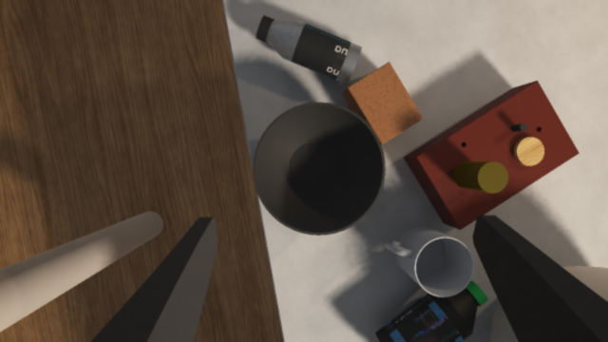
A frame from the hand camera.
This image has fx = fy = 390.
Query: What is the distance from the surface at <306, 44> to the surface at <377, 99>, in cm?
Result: 10.9
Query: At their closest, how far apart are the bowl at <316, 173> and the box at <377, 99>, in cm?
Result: 1.3
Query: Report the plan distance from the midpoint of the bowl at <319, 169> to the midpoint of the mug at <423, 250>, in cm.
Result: 18.7
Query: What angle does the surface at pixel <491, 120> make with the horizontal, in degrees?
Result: 0
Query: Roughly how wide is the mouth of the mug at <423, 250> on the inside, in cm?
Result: 6.9
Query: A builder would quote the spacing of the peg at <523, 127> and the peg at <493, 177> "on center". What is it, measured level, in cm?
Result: 8.3
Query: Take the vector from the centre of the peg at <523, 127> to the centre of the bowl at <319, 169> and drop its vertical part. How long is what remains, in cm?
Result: 24.9
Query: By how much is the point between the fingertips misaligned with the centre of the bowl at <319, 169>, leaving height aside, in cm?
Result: 2.7
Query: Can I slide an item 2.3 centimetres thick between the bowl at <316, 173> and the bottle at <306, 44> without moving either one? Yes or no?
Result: yes
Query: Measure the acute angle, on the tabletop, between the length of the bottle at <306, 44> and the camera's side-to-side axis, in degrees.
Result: 21
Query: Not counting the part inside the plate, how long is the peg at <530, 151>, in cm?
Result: 0.6
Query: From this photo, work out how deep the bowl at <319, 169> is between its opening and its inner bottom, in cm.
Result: 6.6
